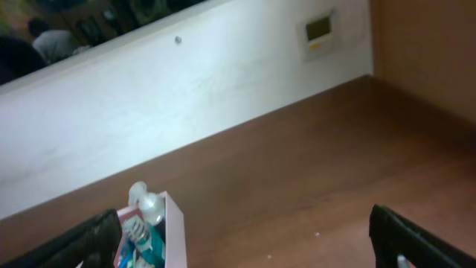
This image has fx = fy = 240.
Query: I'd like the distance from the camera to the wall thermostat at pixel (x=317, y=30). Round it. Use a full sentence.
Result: Measured from the camera, the wall thermostat at pixel (x=317, y=30) is 72 centimetres away.
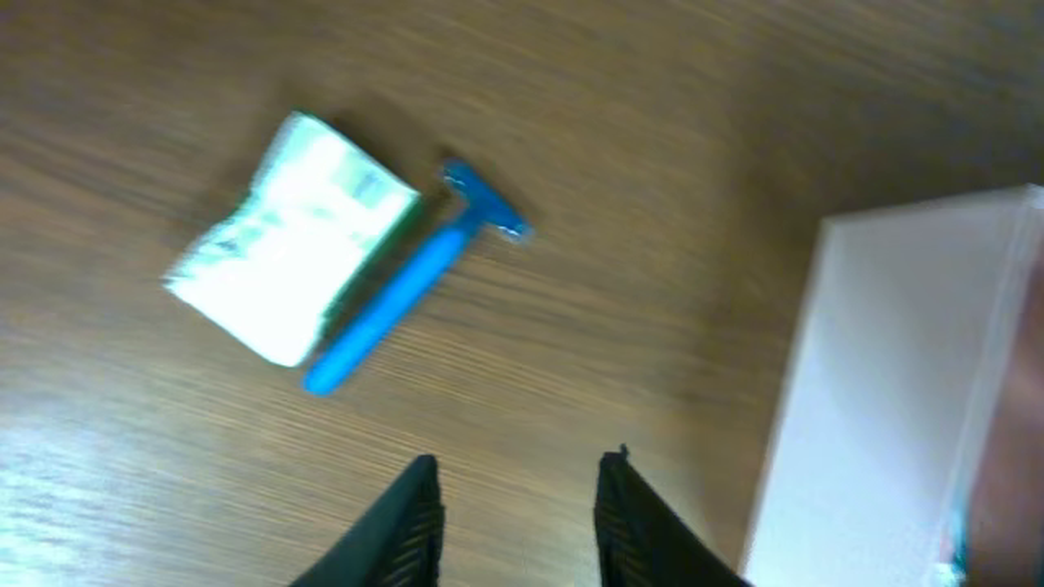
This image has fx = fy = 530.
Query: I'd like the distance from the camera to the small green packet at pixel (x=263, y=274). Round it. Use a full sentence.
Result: Measured from the camera, the small green packet at pixel (x=263, y=274) is 20 centimetres away.
